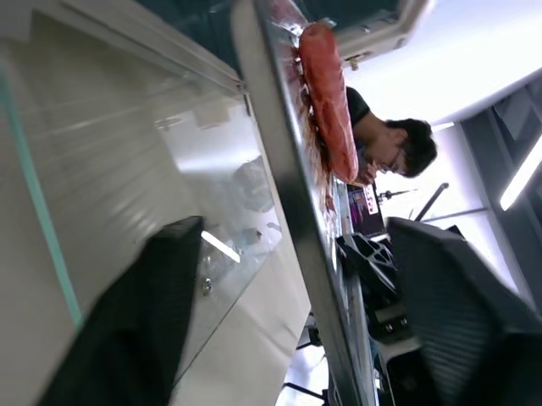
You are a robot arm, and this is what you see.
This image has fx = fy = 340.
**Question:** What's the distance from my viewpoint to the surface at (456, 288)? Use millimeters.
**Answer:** 66 mm

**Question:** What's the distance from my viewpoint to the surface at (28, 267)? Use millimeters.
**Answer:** 117 mm

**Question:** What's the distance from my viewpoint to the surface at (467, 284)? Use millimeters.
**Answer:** 64 mm

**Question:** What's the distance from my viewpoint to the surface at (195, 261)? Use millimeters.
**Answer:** 90 mm

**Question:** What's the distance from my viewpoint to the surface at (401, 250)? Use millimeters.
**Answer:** 92 mm

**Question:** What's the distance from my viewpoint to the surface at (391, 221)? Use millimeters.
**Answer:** 96 mm

